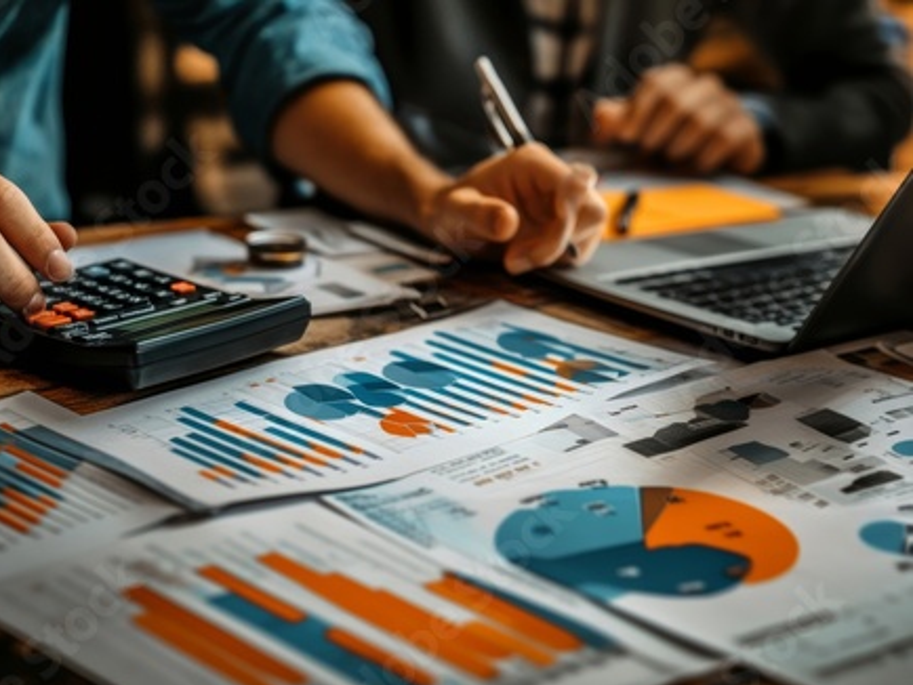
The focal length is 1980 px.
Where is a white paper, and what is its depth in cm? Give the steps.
Location: (369, 404)
Edges: (59, 429), (691, 360)
Size in pixels = √((691 − 59)² + (429 − 360)²) = 636 px
Actual size ≈ 29.4 cm
Depth = focal length × actual size ÷ size in pixels = 1980 × 29.4 ÷ 636 = 91.5 cm
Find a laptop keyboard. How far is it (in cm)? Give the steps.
Location: (754, 286)
Edges: (619, 282), (832, 280)
Size in pixels = √((832 − 619)² + (282 − 280)²) = 213 px
Actual size ≈ 11.6 cm
Depth = focal length × actual size ÷ size in pixels = 1980 × 11.6 ÷ 213 = 107.8 cm
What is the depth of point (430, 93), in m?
1.611
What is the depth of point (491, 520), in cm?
82.0
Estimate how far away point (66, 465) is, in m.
0.849
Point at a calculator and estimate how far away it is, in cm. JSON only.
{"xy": [137, 326], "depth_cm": 93.0}
